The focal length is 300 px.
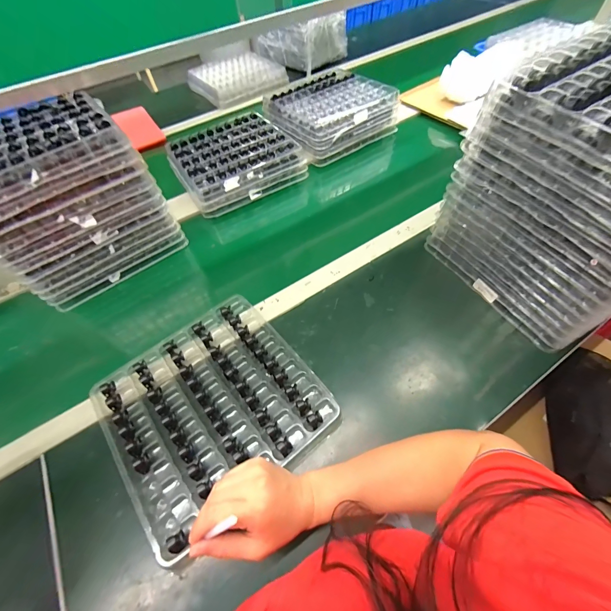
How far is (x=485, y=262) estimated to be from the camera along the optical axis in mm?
461

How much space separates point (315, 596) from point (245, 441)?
0.178 meters

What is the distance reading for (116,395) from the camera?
41.4cm

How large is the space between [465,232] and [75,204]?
0.601 metres

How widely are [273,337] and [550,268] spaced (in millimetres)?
378

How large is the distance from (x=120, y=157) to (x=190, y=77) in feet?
2.589

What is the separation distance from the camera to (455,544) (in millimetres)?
197

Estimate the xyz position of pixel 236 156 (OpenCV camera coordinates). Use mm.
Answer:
(-155, -334, 675)

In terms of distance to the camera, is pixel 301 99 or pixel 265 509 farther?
pixel 301 99

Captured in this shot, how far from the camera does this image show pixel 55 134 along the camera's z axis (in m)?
0.446

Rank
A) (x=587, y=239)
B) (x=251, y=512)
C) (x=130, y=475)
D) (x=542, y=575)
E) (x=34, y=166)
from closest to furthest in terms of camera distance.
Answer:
1. (x=542, y=575)
2. (x=251, y=512)
3. (x=587, y=239)
4. (x=130, y=475)
5. (x=34, y=166)

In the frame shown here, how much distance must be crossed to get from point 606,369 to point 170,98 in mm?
1381

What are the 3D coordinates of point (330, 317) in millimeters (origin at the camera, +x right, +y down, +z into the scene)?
(41, 19, 500)

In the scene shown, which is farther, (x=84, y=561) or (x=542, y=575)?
(x=84, y=561)

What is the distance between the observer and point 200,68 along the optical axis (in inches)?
39.81

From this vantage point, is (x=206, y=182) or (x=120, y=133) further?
(x=206, y=182)

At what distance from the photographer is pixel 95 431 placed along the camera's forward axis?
1.367ft

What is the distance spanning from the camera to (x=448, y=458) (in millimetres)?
315

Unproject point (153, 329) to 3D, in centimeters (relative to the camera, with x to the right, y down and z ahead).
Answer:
(-36.7, 5.9, 73.1)

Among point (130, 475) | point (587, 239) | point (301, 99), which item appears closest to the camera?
point (587, 239)

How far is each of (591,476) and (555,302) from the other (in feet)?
1.059

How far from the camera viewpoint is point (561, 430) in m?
0.540

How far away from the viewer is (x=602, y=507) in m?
0.493
